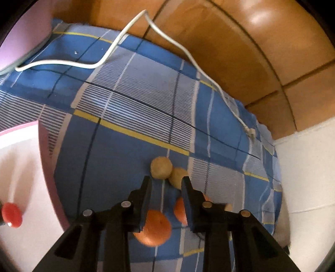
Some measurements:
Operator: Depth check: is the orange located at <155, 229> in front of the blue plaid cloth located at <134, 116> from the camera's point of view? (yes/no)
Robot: yes
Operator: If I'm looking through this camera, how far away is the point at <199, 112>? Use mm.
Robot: 217
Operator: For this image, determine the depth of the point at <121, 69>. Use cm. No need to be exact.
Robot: 16
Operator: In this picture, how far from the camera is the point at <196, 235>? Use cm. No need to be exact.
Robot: 15
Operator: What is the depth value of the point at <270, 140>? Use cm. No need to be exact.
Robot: 44
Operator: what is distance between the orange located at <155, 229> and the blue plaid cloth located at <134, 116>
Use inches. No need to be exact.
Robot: 5
